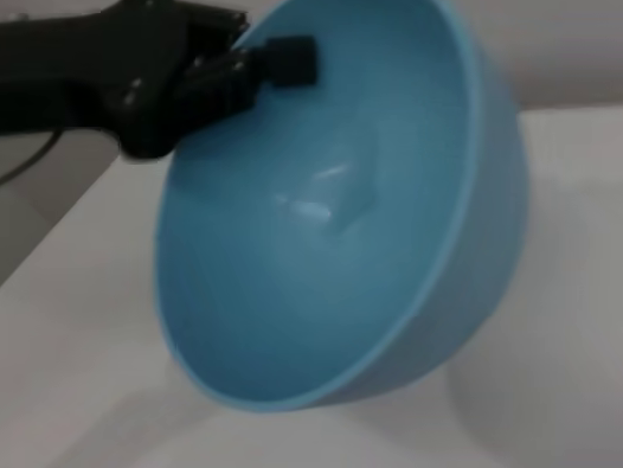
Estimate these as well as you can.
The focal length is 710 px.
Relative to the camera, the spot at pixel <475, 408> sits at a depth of 35.0 cm.
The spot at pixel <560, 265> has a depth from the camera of 39.4 cm.
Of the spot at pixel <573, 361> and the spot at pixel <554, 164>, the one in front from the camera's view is the spot at pixel <573, 361>.
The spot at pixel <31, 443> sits 51.2 cm from the camera.
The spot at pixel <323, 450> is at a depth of 37.7 cm.
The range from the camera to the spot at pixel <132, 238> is 63.8 cm.
